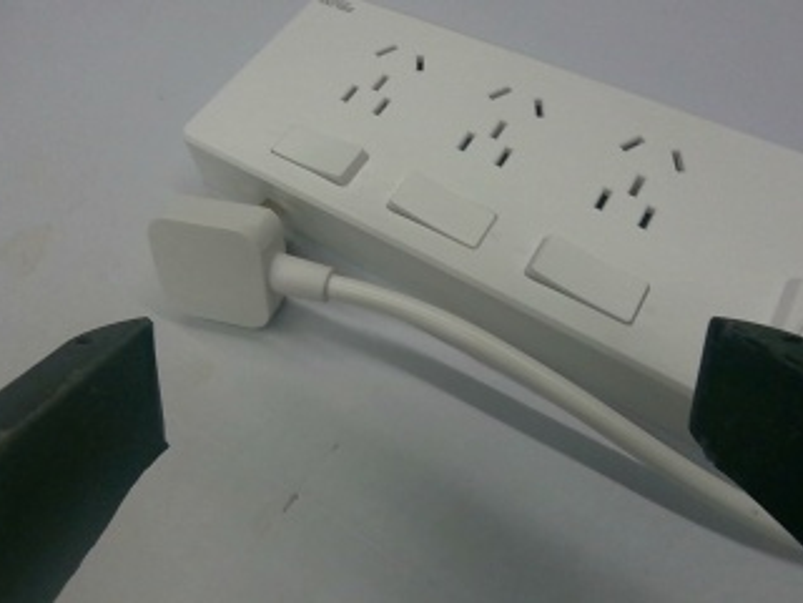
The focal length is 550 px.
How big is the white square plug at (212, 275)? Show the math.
Real size: about 3.7 cm
Opposite edges: (205, 317), (225, 201)
Apparent size = sqrt((225 - 205)^2 + (317 - 201)^2) = 118 px
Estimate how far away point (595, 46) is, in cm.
21.4
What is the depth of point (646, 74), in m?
0.20
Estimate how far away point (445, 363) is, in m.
0.16
